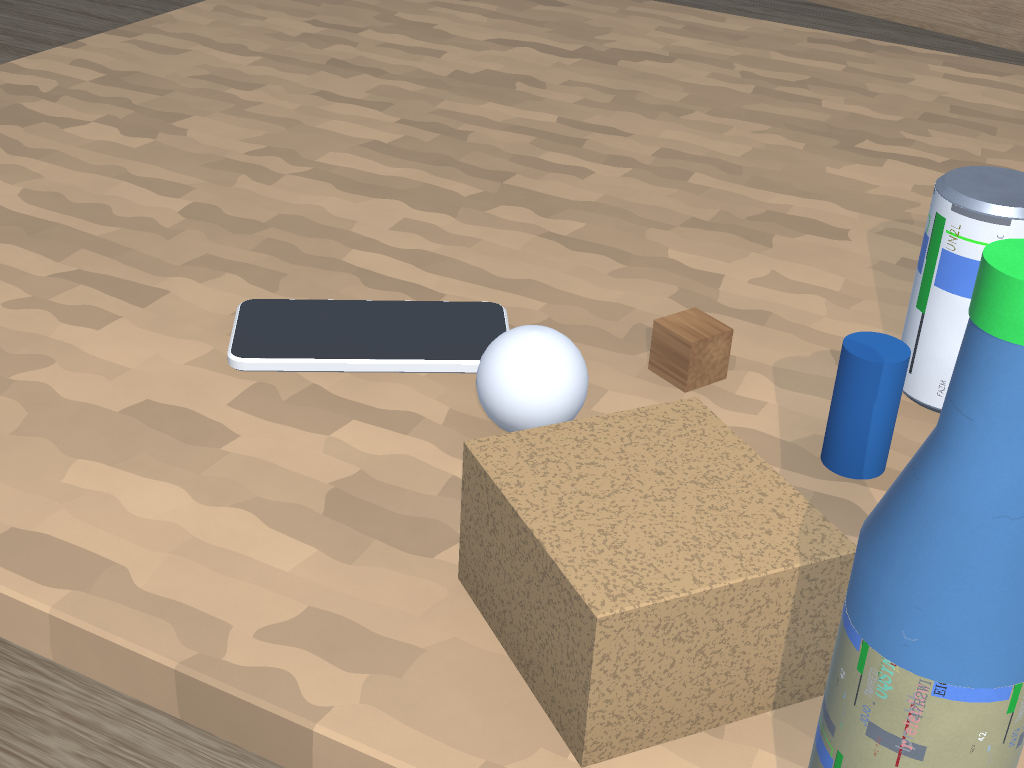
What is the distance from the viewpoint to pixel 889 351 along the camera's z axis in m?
0.660

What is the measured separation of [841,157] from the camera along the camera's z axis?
1.091 metres

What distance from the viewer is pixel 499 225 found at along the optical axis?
3.072 ft

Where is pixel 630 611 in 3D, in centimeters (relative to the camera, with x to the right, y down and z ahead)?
(4.1, 7.8, 47.3)

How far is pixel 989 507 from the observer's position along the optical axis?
0.364m

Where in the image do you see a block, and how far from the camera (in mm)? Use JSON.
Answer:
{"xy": [690, 349], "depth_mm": 736}

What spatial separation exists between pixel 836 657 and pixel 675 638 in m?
0.084

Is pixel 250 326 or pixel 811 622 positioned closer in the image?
pixel 811 622

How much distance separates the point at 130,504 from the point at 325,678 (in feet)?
0.498

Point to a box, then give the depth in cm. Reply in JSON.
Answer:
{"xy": [649, 574], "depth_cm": 48.9}

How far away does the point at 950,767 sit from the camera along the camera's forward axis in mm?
396

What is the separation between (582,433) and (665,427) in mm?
36

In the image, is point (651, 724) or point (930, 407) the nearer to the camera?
point (651, 724)

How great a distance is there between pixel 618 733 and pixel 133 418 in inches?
12.68

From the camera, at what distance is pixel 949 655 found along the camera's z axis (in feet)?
1.237

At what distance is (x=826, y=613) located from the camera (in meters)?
0.519

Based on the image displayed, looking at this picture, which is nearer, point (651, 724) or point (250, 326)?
point (651, 724)

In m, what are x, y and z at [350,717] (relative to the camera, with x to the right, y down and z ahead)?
(-0.061, 0.126, 0.520)

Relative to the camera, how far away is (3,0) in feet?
12.725
